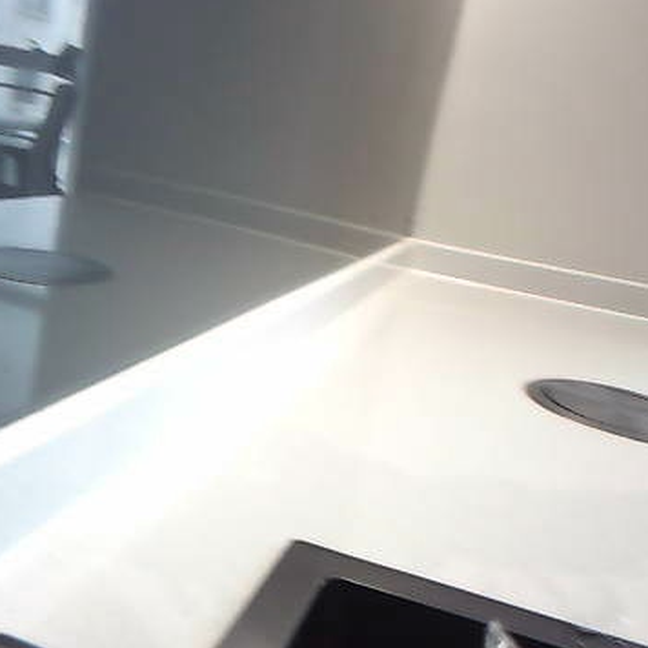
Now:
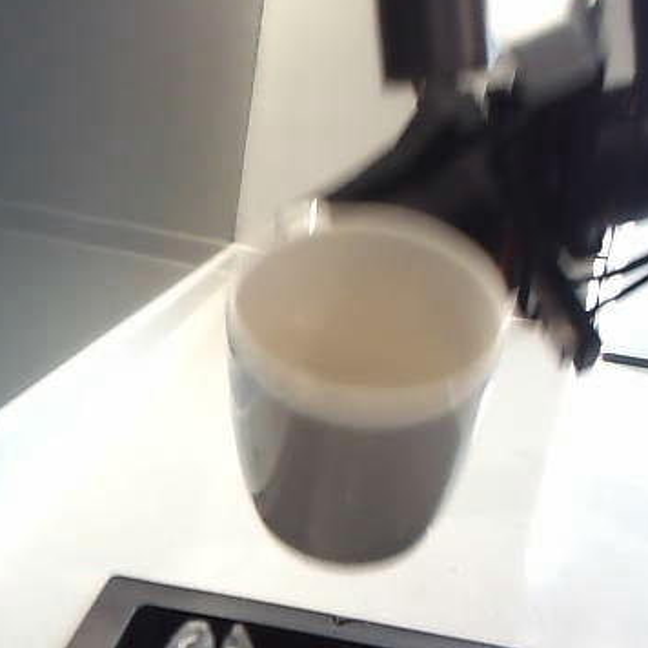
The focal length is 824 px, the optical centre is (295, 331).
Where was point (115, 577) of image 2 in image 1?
[297, 542]
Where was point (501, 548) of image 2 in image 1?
out of view
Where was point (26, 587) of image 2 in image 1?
[192, 539]
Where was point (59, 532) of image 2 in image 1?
[229, 487]
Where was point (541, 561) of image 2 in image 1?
out of view
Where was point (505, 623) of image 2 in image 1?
out of view
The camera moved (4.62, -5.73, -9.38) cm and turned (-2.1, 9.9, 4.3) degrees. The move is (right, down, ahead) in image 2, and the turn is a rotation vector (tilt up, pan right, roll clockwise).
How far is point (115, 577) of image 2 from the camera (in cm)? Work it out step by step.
In image 1: (297, 542)
Lens distortion: small
Corrected for the turn = (297, 542) rotated by (2.1, -9.9, -4.3) degrees = (169, 517)
Disparity in y = 517 − 577 = -60 px
Pixels from centre = 517 − 331 = 186 px
Depth = (focal length × move down − pixels from centre × move ahead) / disparity = (824 × (-5.73) − 186 × (-9.38)) / (-60) = (-4721.52 − (-1744.68)) / (-60) = -2976.84 / (-60) = 49.6 cm
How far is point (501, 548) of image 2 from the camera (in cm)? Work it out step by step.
In image 1: out of view, so can't triangulate
Estimated depth ≈ 62.2 cm
